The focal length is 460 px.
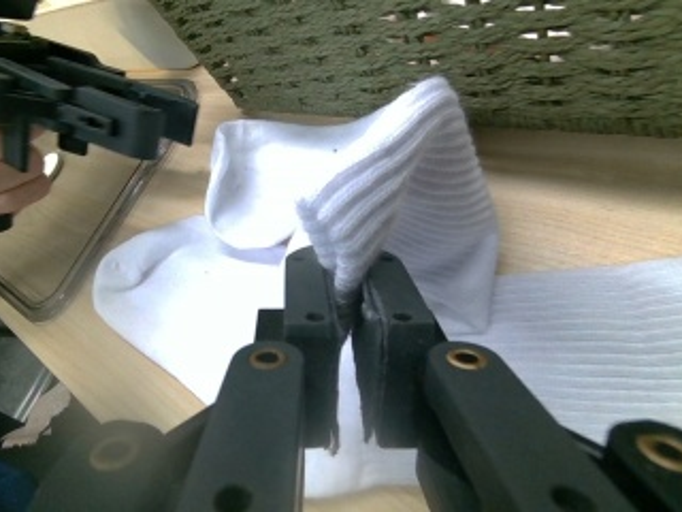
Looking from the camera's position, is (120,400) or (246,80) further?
(246,80)

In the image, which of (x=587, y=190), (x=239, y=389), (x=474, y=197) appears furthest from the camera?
(x=587, y=190)

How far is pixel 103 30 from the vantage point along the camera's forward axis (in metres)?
0.345

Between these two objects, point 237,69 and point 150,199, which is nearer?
point 237,69

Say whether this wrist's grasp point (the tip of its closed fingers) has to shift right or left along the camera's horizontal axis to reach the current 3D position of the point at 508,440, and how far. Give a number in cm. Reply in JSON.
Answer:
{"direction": "right", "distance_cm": 2.1}

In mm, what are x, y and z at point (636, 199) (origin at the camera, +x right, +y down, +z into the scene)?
(98, -19, 164)

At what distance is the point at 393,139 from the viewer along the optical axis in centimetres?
9.1

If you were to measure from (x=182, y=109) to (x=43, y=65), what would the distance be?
3.13 inches

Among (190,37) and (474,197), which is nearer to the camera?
(474,197)

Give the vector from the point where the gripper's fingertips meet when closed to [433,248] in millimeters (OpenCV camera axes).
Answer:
(30, -8, 30)

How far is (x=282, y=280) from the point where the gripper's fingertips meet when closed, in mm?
105

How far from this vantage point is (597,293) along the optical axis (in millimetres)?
156

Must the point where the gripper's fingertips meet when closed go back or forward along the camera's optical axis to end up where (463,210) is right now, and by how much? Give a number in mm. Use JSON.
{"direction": "forward", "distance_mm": 23}

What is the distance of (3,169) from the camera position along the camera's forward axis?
0.751 ft

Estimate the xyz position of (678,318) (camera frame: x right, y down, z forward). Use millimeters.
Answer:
(97, 18, 143)

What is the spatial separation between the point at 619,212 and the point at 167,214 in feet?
0.763

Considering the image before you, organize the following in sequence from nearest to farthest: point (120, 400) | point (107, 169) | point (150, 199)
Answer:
1. point (120, 400)
2. point (150, 199)
3. point (107, 169)

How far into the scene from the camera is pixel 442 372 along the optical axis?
70mm

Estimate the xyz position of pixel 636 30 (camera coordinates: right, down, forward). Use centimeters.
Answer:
(8.4, -6.5, 14.0)

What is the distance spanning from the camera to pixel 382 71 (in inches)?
7.99

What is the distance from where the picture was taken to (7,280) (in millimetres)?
326

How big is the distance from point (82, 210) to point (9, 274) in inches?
3.01

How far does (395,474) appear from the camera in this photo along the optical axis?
155 mm

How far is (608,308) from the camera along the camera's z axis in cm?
15.2

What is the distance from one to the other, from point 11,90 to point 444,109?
18.9cm

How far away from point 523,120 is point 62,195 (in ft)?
1.107

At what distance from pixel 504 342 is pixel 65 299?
0.264 m
